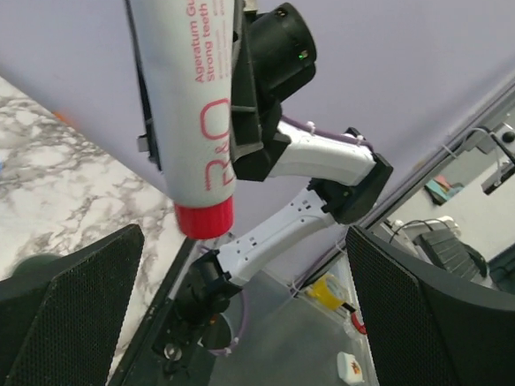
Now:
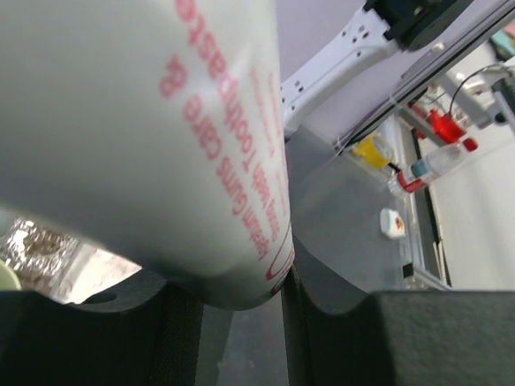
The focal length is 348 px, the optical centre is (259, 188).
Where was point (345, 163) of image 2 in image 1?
[301, 305]
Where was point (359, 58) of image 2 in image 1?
[303, 224]
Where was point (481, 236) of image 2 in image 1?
hidden
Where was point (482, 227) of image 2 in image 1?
hidden
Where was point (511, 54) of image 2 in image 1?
[445, 199]
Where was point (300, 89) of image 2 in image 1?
[254, 244]
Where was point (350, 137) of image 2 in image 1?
[304, 279]
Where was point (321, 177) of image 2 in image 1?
[278, 319]
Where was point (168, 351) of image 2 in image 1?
on the gripper
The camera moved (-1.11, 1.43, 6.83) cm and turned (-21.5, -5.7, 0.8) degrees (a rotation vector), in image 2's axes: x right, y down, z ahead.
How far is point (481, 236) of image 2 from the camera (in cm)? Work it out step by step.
Same point in image 1: hidden, so can't triangulate
Depth by eye ~ 231.3 cm
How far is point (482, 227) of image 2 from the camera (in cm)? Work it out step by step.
Same point in image 1: hidden, so can't triangulate
Depth by eye ~ 233.8 cm
